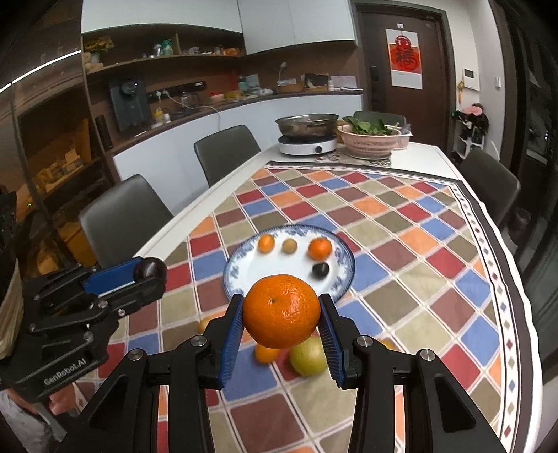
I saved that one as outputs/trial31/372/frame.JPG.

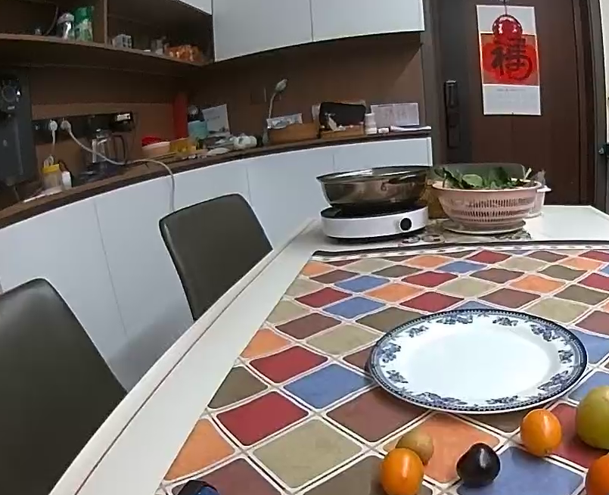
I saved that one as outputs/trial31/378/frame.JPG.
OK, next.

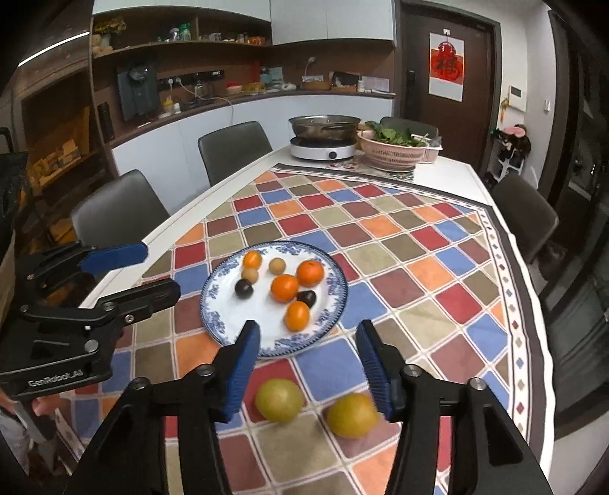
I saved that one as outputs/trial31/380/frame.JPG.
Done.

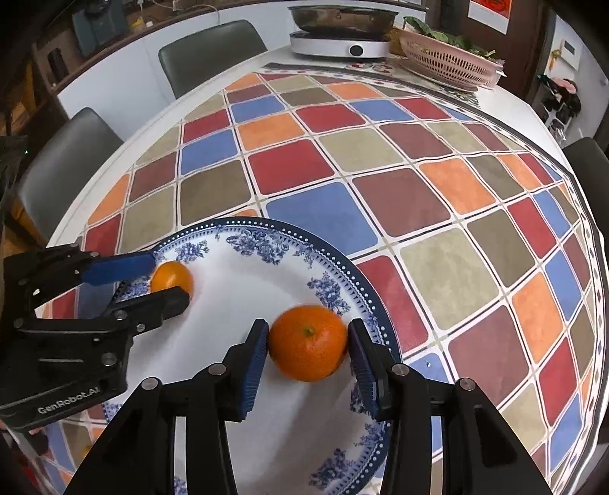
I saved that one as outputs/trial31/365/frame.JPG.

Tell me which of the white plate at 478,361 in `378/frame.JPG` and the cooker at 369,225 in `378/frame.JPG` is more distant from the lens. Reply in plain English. The cooker is farther.
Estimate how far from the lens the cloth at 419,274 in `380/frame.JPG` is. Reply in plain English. It's 0.361m away.
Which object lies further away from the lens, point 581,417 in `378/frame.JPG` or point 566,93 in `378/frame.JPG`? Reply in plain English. Point 566,93 in `378/frame.JPG` is further away.
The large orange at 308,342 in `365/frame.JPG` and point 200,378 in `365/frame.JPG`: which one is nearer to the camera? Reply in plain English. Point 200,378 in `365/frame.JPG`, I think.
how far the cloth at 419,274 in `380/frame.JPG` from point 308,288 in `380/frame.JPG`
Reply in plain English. Around 0.185m, point to point.
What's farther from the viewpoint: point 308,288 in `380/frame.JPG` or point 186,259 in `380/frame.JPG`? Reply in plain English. That's point 186,259 in `380/frame.JPG`.
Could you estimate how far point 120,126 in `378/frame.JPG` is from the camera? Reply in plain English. I'd estimate 1.879m.
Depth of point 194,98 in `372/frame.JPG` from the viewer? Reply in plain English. I'd say 1.462m.
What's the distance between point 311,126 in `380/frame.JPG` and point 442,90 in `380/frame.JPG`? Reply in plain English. Roughly 1.817m.
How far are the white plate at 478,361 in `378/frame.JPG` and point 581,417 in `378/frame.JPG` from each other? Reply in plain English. About 0.156m.
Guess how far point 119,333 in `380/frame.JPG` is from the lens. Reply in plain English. It's roughly 0.084m from the lens.
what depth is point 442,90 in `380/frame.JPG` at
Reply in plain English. I'd estimate 1.444m.
